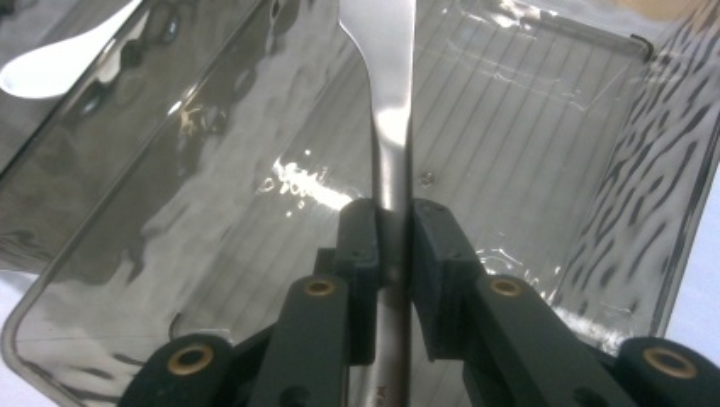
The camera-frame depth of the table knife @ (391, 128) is 8.7 cm.
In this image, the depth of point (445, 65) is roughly 20.8 cm.
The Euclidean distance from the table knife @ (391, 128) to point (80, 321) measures 12.1 cm.
